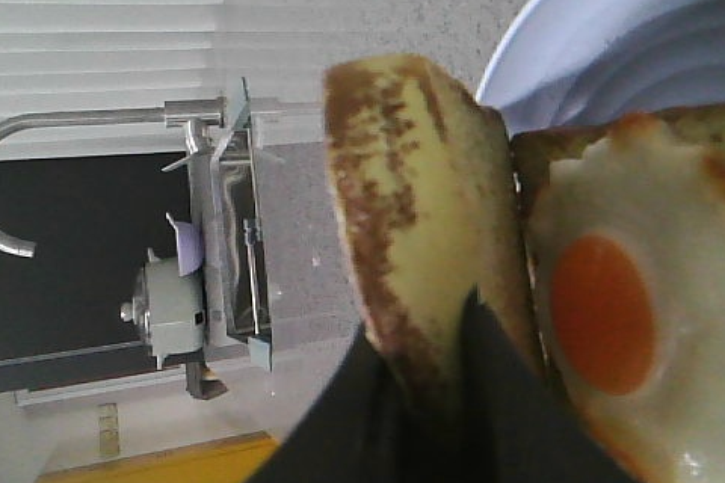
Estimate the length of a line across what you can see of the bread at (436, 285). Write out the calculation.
Actual span: about 5.3 cm
Endpoints: (401, 55), (456, 413)
Apparent span = sqrt((456 - 401)^2 + (413 - 55)^2) = 362 px
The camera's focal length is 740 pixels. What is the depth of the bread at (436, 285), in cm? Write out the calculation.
Distance = focal length * actual span / apparent span = 740 * 5.3 / 362 = 10.8 cm
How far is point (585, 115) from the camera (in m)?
0.233
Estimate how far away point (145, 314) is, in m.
1.765
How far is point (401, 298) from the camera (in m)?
0.099
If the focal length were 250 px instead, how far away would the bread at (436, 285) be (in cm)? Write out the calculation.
Distance = focal length * actual span / apparent span = 250 * 5.3 / 362 = 3.7 cm
